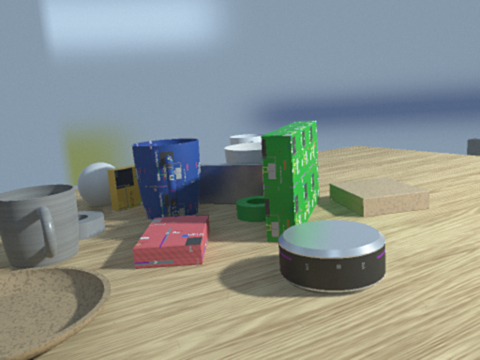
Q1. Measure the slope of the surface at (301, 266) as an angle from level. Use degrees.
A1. Roughly 90°

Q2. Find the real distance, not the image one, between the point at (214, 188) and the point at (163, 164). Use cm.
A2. Roughly 11 cm

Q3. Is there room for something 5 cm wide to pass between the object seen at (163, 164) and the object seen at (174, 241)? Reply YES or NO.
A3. NO

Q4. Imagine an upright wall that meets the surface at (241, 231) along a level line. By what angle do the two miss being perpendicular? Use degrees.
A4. Roughly 0°

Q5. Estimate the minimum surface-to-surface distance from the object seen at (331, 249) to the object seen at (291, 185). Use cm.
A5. Roughly 4 cm

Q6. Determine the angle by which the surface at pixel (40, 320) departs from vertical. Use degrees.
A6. Roughly 90°

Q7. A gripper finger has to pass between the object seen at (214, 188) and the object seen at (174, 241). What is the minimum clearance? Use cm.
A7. Roughly 12 cm

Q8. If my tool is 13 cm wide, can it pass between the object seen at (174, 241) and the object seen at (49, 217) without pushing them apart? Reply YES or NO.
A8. NO

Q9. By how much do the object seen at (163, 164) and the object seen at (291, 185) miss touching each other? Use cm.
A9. Roughly 11 cm

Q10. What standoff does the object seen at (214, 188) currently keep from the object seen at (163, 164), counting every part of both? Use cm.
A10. Roughly 1 cm

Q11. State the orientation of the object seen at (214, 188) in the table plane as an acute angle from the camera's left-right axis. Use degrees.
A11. Roughly 19°

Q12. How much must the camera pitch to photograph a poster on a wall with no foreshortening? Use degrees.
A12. Roughly 11°

